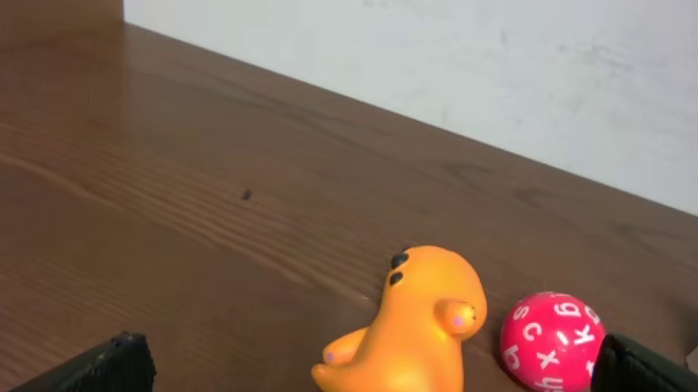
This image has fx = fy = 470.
If I put my fingers on the right side of the ball, from the camera's view, are they between the ball and the orange toy?
[A] yes
[B] no

B

Which half of the photo, right or left, would you crop off to keep the ball?
[A] right
[B] left

B

